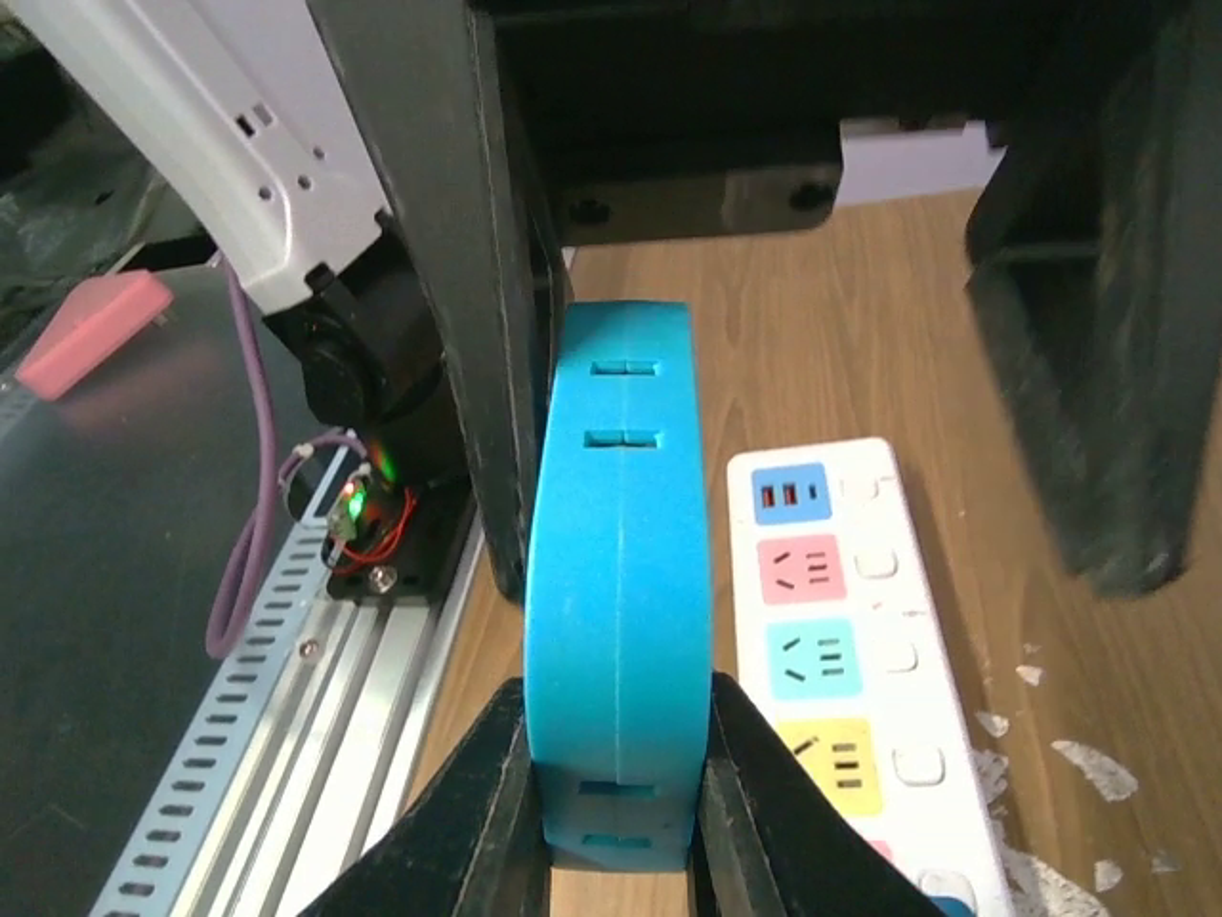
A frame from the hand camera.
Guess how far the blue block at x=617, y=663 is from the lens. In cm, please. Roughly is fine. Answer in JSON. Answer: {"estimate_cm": 7}
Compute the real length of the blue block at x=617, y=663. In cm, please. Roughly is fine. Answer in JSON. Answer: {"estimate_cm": 7}
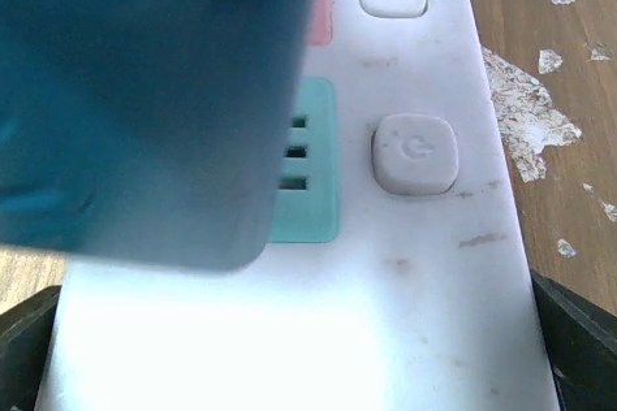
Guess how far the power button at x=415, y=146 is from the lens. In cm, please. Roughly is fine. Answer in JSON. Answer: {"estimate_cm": 9}
